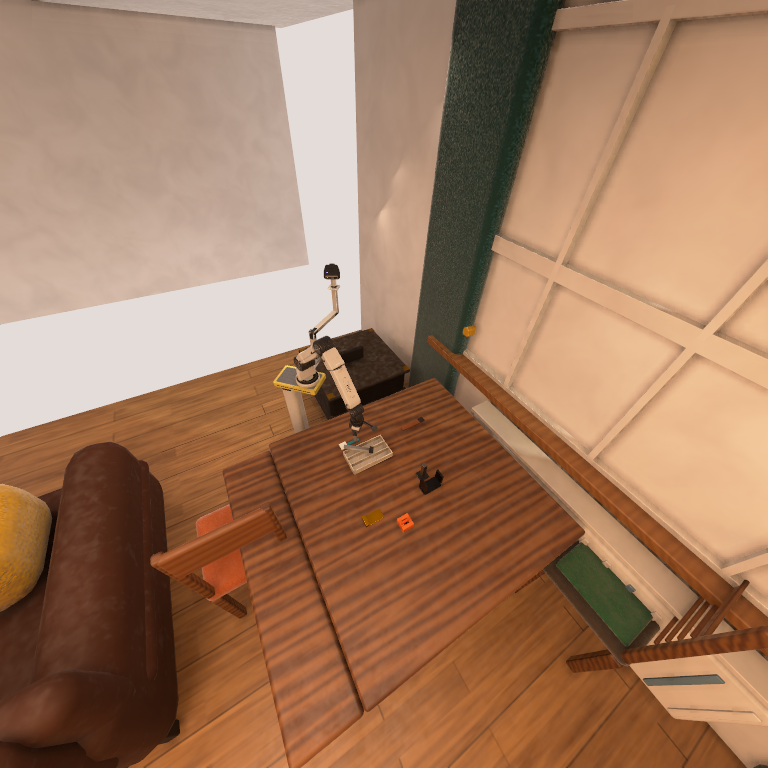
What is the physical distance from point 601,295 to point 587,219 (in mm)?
319

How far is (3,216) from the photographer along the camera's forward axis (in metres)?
3.229

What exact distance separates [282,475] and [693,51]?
217.6 cm

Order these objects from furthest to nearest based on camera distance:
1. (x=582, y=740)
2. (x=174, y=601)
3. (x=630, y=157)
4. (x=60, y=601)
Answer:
1. (x=174, y=601)
2. (x=582, y=740)
3. (x=60, y=601)
4. (x=630, y=157)

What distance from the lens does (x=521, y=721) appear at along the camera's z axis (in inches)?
60.81

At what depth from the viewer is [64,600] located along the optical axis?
3.901 ft

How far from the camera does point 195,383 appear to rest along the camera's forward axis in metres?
3.145

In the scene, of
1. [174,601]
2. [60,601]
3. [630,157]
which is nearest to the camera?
[630,157]

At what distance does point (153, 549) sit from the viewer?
165.5 cm

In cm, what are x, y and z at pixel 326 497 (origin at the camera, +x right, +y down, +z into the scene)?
(-29.1, 57.5, 155.4)

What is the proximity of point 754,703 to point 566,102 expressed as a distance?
2.434 meters

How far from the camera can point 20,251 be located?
3447mm

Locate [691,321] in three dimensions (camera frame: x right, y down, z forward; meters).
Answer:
(1.084, -0.220, 1.082)

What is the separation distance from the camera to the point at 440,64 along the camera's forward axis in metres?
1.634

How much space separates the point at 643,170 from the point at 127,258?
5.178 metres

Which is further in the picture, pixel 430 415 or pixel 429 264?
pixel 429 264

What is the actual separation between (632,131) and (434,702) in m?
2.640

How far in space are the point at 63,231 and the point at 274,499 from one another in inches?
171.04

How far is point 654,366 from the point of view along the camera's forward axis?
4.069ft

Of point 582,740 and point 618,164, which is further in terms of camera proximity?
point 582,740

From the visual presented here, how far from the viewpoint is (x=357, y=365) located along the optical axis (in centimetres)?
271.3

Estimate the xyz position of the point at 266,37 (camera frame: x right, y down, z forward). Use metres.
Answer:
(-1.289, -3.802, 3.367)

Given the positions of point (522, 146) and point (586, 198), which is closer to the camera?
point (586, 198)
